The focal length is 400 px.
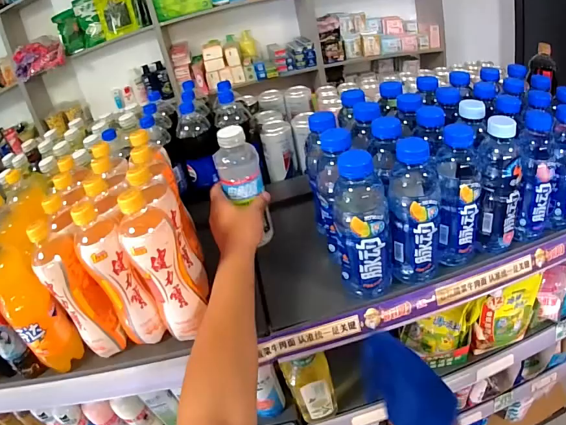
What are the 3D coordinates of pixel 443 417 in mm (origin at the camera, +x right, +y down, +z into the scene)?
(165, 208, 344)

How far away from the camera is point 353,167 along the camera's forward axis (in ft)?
1.454

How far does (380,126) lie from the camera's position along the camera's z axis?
20.10 inches

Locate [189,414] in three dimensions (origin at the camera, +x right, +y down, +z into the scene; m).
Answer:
(-0.093, 0.197, 0.349)

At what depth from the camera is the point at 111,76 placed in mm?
1854

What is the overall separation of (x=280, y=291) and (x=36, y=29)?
1963mm

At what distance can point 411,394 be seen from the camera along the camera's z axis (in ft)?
1.172

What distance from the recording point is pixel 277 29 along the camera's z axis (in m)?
1.980

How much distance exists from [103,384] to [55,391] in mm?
118

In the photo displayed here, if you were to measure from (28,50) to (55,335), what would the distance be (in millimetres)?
1601

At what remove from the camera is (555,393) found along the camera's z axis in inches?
41.41

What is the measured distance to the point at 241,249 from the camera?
1.690 ft

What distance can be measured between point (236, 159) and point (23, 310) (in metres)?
0.388

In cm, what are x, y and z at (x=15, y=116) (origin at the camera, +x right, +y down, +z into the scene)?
(-157.1, -59.0, 190.9)

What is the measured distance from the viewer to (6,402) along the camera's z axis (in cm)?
54.6

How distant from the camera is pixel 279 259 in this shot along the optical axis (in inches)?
25.76
